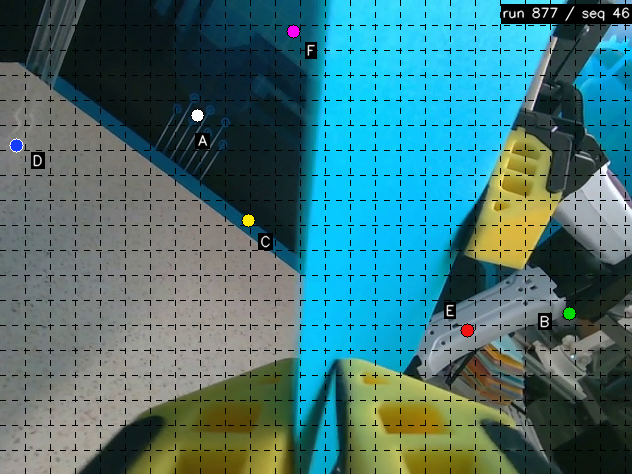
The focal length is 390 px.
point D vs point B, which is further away Point D.
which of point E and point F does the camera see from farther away Point F.
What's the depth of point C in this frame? Approximately 81.4cm.
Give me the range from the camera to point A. Approximately 75.4cm.
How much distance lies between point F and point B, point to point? Approximately 60.4cm.
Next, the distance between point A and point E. Approximately 61.9cm.
